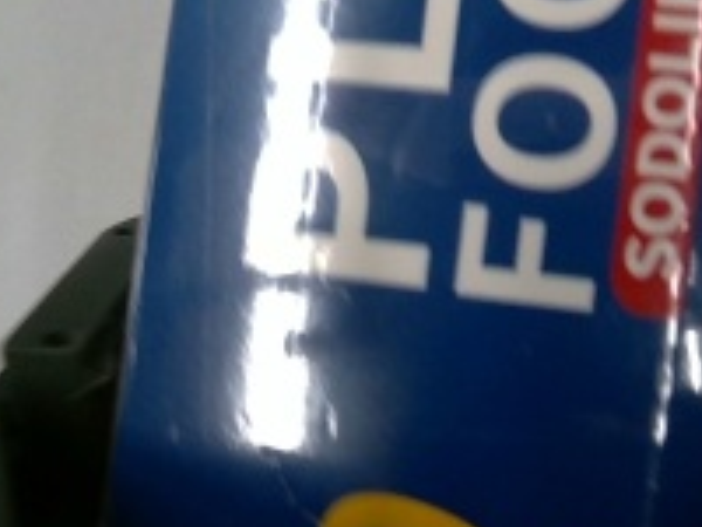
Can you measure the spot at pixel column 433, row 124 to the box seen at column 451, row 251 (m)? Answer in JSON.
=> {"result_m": 0.010}
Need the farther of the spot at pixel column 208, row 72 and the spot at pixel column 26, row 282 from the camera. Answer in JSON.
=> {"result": "spot at pixel column 26, row 282"}
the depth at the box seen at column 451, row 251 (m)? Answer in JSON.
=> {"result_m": 0.062}
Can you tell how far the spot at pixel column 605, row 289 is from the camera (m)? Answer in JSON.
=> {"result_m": 0.060}
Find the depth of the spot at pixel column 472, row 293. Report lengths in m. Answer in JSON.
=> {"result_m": 0.062}
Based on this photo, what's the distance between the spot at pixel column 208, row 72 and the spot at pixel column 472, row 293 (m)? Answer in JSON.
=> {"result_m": 0.030}
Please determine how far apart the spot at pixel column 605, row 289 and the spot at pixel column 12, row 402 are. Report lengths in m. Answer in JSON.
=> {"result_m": 0.057}
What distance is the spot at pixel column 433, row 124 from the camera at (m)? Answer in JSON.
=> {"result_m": 0.062}
